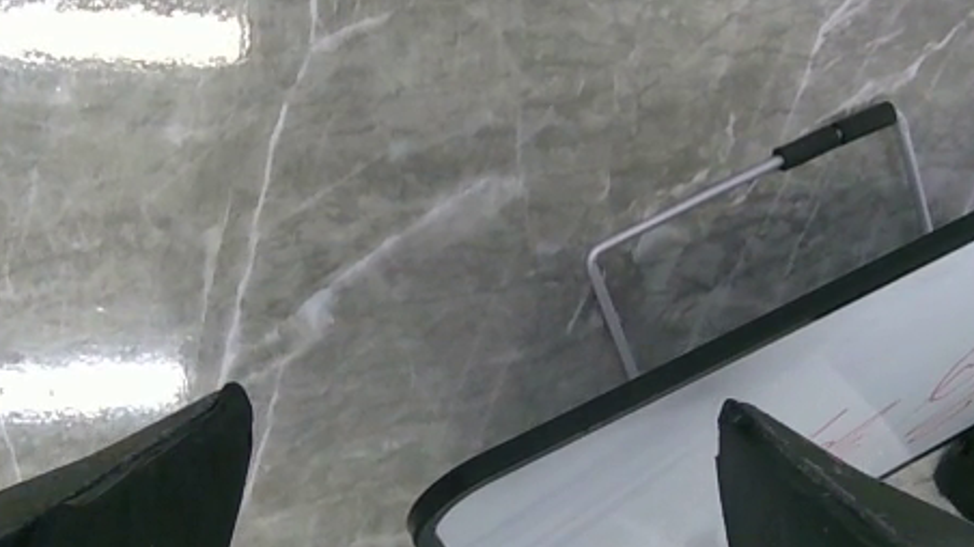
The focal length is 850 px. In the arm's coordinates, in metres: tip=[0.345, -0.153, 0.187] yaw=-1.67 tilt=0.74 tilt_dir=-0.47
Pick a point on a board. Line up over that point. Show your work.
Board: pixel (578, 520)
Where the gripper would land: (358, 272)
Gap right in the picture ≈ 0.041 m
Gap up in the picture ≈ -0.051 m
Picture right, in the arm's axes = (cos(yaw), sin(yaw)) = (cos(-1.67), sin(-1.67)) = (-0.099, -0.995)
Picture up, in the arm's axes = (-sin(yaw), cos(yaw)) = (0.995, -0.099)
Move = gap right × picture right + gap up × picture up = 0.041 × (-0.099, -0.995) + (-0.051) × (0.995, -0.099) = (-0.055, -0.036) m
Target = tip + move = (0.345, -0.153) + (-0.055, -0.036) = (0.290, -0.189) m
Distance to move = √((-0.055)² + (-0.036)²) = 0.066 m
Already lined up (within 0.02 m)? 0.066 ≥ 0.02, so no
